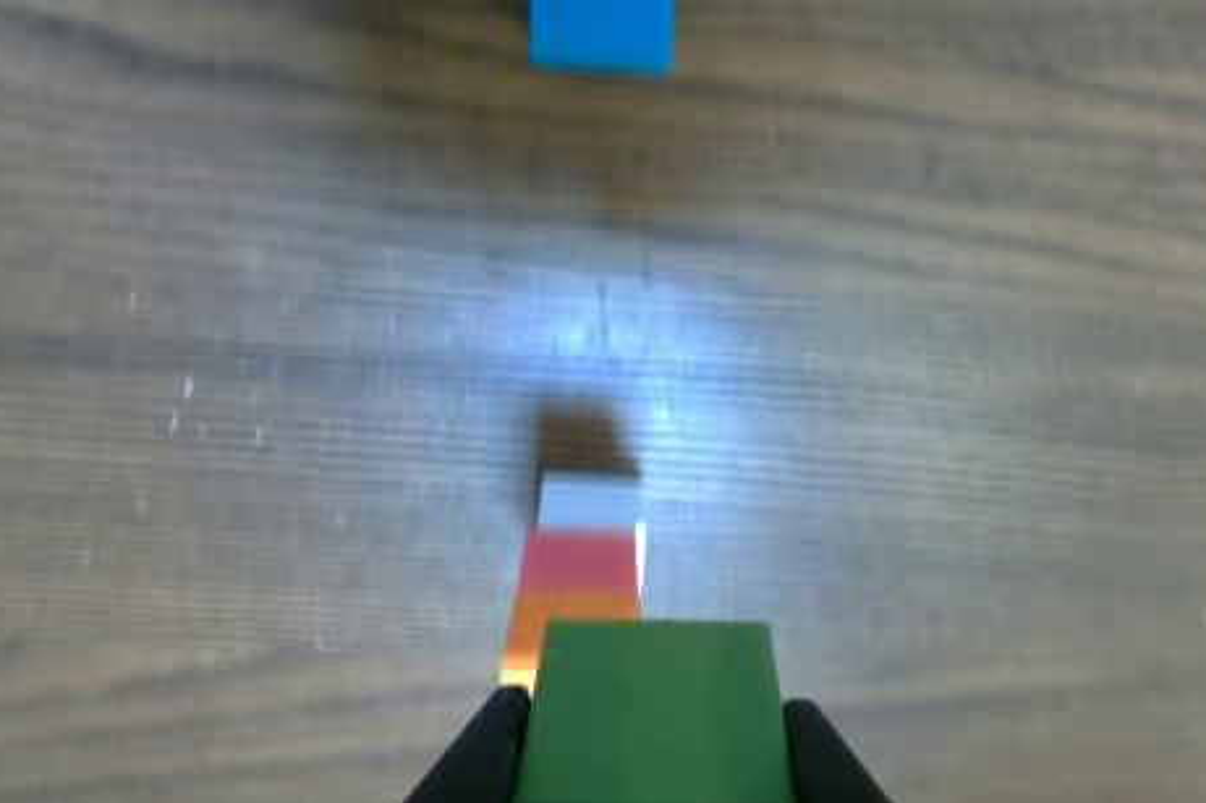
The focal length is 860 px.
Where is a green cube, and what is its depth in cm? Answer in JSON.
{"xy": [657, 785], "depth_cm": 8.2}
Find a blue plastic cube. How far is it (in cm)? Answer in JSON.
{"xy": [587, 48], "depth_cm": 15.4}
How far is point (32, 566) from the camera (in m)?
0.23
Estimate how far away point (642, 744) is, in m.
0.09
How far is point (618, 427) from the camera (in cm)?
21.8
